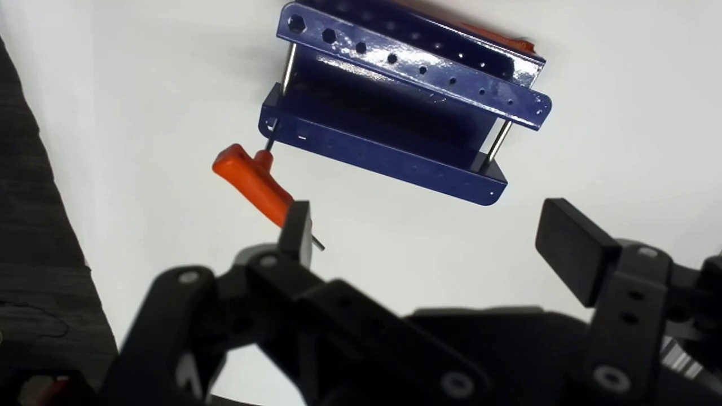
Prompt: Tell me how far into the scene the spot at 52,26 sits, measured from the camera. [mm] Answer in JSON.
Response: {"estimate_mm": 362}

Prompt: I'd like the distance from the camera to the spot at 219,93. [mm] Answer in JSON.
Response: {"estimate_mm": 384}

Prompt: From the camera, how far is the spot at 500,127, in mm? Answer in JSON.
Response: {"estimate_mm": 377}

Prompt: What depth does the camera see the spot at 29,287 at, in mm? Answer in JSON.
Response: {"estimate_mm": 1869}

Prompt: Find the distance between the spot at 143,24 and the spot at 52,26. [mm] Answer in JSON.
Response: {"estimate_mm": 83}

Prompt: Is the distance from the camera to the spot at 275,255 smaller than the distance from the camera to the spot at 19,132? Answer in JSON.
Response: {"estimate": true}

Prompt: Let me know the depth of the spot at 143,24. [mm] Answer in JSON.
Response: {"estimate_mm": 357}

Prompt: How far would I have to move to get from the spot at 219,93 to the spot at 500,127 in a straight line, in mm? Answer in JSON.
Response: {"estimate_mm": 260}

